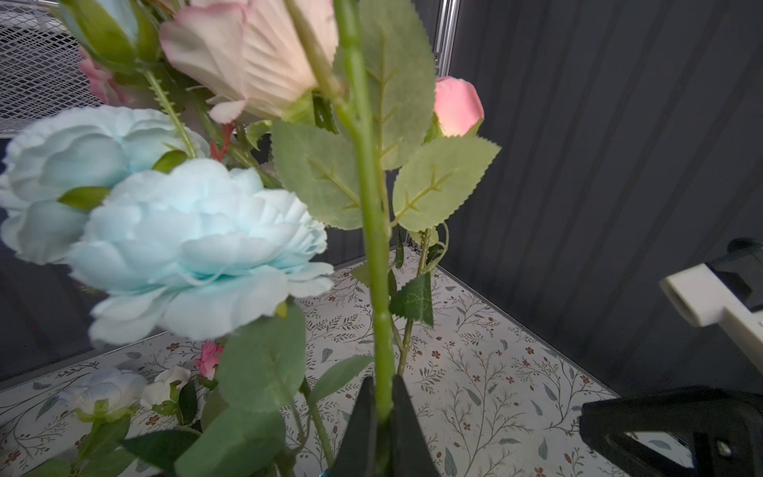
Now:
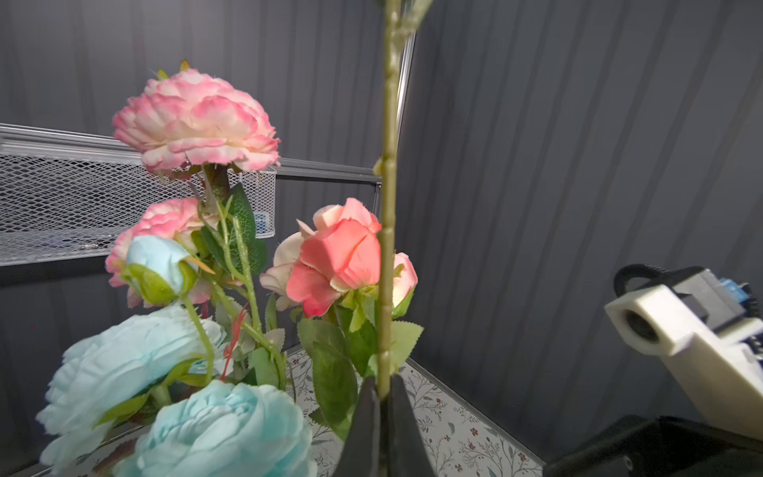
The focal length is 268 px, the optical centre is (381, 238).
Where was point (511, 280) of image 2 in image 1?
[594, 185]
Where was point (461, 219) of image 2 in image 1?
[532, 115]
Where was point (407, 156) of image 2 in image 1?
[466, 42]
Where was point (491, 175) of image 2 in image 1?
[582, 45]
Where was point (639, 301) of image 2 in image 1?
moved
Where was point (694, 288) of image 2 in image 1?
moved
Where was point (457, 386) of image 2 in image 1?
[512, 308]
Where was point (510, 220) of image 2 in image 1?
[603, 105]
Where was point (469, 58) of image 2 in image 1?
out of view
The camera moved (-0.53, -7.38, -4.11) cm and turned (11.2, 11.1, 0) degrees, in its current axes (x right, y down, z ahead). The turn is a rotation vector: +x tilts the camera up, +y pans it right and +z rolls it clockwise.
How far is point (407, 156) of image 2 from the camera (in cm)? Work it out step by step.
Match in image 1: (466, 42)
Lens distortion: small, but non-square pixels can throw off triangulation
Estimated depth ≈ 74.7 cm
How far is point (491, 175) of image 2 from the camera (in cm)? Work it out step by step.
Match in image 1: (582, 45)
Lens distortion: small, but non-square pixels can throw off triangulation
Estimated depth ≈ 59.9 cm
